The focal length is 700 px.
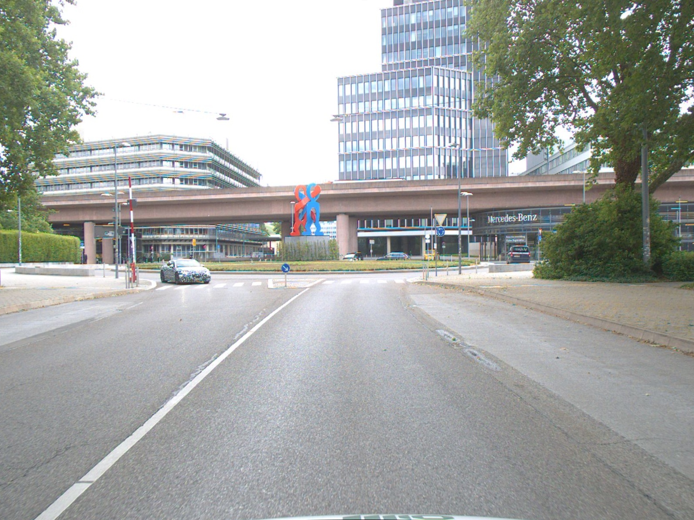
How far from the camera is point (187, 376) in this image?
29.4 ft

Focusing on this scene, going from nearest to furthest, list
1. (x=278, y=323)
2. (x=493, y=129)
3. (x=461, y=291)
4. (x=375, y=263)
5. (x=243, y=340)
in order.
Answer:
(x=243, y=340)
(x=278, y=323)
(x=461, y=291)
(x=493, y=129)
(x=375, y=263)

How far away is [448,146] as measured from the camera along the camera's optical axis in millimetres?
47029

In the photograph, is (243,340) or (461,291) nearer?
(243,340)

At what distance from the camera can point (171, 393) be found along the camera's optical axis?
26.0 feet

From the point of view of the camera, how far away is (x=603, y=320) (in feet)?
47.2

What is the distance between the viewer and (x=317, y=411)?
7.06 meters

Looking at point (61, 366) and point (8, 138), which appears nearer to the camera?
point (61, 366)

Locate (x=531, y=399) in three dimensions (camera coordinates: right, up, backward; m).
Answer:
(2.02, -1.46, -7.64)

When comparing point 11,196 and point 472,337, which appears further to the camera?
point 11,196

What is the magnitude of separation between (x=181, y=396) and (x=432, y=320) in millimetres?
10109

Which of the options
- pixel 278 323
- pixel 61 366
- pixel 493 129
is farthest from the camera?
pixel 493 129

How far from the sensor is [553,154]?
127 ft

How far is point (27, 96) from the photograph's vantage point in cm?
2641

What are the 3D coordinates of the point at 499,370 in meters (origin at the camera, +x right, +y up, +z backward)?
(2.14, -1.47, -9.77)

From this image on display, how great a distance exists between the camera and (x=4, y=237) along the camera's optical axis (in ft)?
261

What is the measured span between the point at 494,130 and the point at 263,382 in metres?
30.4

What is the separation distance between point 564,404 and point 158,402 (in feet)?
14.2

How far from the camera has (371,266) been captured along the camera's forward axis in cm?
5657

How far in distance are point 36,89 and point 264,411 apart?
901 inches

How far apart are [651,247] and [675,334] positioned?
846 inches

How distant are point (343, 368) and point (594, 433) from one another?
13.3ft

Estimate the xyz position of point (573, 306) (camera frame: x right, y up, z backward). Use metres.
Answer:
(5.72, -1.12, -17.58)
